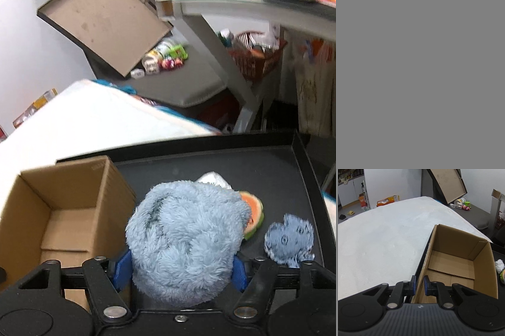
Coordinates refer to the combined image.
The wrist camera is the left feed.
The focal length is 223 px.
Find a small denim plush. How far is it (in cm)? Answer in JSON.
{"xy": [290, 238], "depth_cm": 20.8}
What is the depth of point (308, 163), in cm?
24.2
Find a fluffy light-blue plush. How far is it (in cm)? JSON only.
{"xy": [186, 233], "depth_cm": 11.0}
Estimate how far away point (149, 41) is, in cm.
61.8
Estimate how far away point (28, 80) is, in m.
1.023
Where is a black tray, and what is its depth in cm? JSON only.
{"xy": [273, 165], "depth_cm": 28.2}
